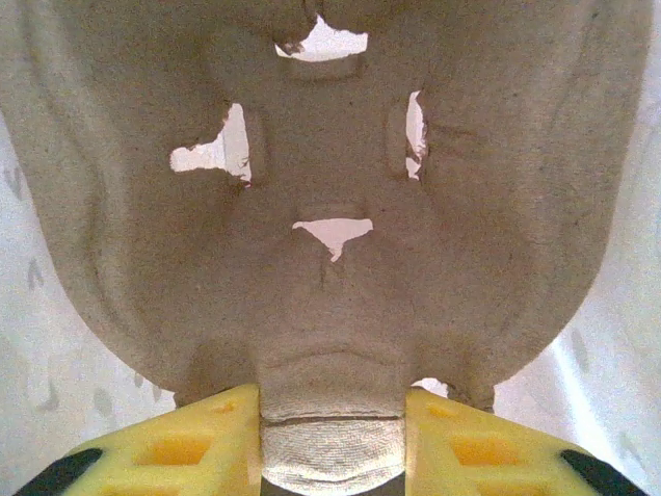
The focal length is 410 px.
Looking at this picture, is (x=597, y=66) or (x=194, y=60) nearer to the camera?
(x=597, y=66)

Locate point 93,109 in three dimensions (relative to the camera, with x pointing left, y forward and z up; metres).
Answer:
(0.049, 0.084, 0.028)

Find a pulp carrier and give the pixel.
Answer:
(331, 206)

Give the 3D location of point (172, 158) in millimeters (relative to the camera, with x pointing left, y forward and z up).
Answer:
(41, 106, 23)

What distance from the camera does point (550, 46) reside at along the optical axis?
7.9 cm

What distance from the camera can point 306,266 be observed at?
108 millimetres

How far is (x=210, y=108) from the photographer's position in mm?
117

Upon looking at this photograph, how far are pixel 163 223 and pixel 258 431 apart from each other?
5.5 centimetres

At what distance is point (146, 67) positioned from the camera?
96 mm

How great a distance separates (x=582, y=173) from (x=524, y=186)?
0.44 inches

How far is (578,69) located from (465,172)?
3.1 cm

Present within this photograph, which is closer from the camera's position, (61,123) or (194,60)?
(61,123)

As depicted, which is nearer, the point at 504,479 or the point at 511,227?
the point at 504,479

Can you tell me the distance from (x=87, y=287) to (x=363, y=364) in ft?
0.20

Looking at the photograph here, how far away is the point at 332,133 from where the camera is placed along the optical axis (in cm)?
13.3

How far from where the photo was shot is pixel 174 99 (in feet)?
0.34

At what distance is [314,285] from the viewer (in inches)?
4.06

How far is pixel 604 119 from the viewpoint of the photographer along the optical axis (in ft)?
0.26
